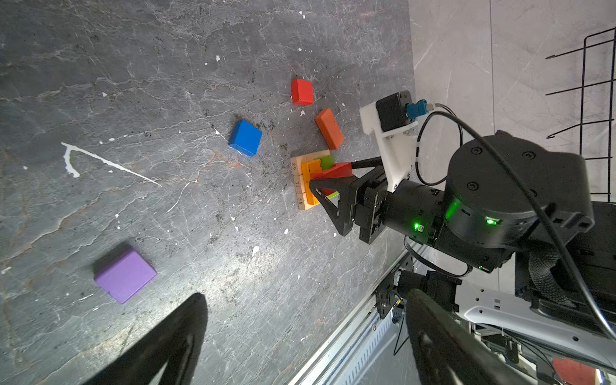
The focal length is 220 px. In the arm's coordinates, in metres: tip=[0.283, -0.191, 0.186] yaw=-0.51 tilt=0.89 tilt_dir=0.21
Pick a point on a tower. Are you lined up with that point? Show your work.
Tower: pixel (300, 186)
Spot straight below the gripper: (189, 245)
Gap right in the image ≈ 0.140 m
Gap up in the image ≈ 0.060 m
Image right, in the arm's axes = (cos(yaw), sin(yaw)) = (cos(-0.51), sin(-0.51)) = (0.873, -0.488)
Image up, in the arm's axes = (-sin(yaw), cos(yaw)) = (0.488, 0.873)
Move = gap right * image right + gap up * image up = 0.140 * (0.873, -0.488) + 0.060 * (0.488, 0.873) = (0.151, -0.016) m
New position = tip + move = (0.283, -0.191) + (0.151, -0.016) = (0.434, -0.207) m
Distance to move = sqrt(0.151^2 + (-0.016)^2) = 0.152 m
Lined up (within 0.02 m)? 0.152 >= 0.02, so no
